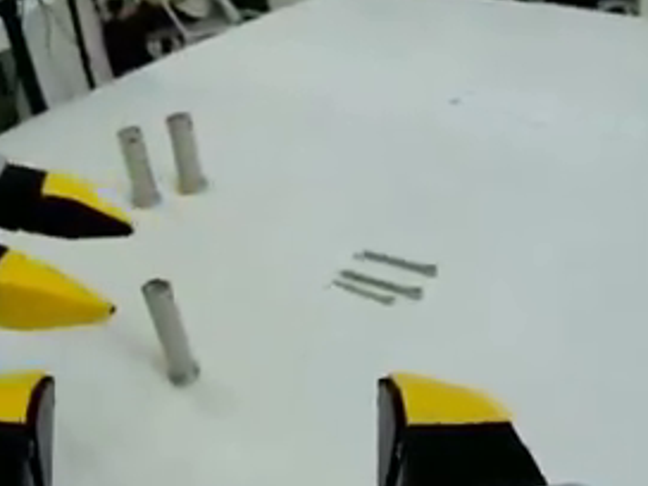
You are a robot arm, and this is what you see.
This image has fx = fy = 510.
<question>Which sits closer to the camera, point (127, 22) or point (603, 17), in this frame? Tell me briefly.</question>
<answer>Point (603, 17), I think.</answer>
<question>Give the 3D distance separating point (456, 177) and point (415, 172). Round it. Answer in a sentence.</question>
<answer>The distance is about 0.03 meters.</answer>
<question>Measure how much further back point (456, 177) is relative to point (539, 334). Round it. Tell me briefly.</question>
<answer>0.13 meters.</answer>
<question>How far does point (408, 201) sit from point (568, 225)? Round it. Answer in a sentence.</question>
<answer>They're about 0.12 meters apart.</answer>
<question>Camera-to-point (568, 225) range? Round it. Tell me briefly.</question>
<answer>0.33 meters or so.</answer>
